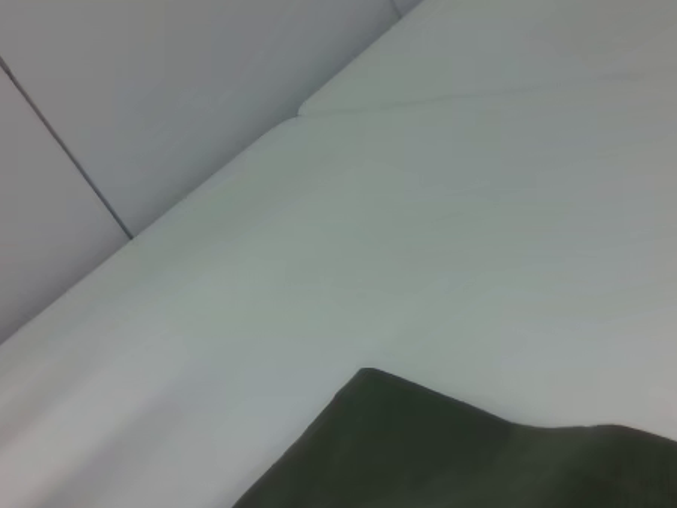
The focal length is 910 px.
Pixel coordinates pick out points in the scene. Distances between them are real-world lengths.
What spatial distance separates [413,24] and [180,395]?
1.794 feet

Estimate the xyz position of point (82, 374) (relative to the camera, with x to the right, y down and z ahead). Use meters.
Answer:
(-0.178, 0.084, 0.635)

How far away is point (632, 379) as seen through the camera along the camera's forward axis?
1.100 ft

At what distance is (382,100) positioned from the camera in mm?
786

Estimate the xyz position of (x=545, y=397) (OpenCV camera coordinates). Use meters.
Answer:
(0.079, 0.055, 0.352)

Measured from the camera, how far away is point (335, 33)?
3.162ft

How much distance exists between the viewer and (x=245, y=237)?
0.69m

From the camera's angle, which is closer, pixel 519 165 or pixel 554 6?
pixel 519 165

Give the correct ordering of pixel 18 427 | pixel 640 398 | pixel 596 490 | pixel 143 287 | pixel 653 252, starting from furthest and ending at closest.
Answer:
pixel 143 287
pixel 18 427
pixel 653 252
pixel 640 398
pixel 596 490

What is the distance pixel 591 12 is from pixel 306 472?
46.7 cm

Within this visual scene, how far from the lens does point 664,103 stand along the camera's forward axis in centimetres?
50.1

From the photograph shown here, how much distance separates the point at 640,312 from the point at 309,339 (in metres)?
0.19

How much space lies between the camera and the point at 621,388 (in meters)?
0.33

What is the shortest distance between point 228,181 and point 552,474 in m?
0.61

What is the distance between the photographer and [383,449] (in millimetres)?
335

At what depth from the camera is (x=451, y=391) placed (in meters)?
0.39

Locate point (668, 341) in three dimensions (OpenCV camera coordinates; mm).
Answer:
(121, 32, 342)

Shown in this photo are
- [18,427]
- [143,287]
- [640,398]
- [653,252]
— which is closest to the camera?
[640,398]

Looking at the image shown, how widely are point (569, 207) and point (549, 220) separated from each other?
1.2cm

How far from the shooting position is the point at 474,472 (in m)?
0.29

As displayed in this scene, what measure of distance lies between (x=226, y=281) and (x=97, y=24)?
0.34 m

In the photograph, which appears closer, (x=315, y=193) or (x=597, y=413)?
(x=597, y=413)
